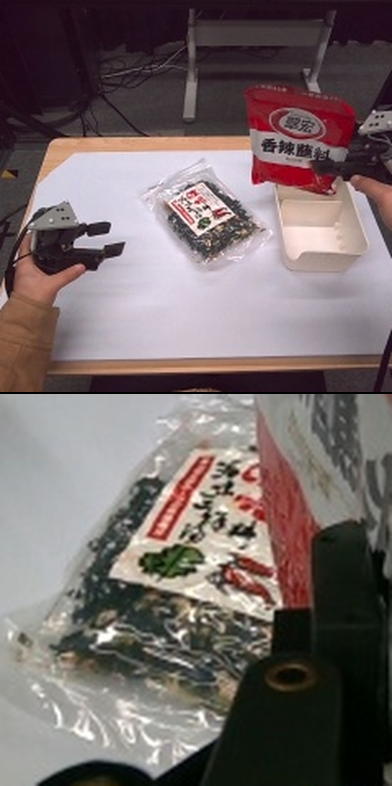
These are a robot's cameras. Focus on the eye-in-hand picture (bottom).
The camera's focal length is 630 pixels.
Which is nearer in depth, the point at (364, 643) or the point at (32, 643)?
The point at (364, 643)

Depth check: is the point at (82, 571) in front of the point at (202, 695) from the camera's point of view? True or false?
False

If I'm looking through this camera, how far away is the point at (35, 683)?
35.9 cm

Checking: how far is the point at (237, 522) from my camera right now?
37.6 cm

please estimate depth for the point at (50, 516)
43.8 cm

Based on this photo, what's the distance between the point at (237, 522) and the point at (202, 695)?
10.8 cm

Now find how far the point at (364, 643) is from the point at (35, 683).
30.3 cm

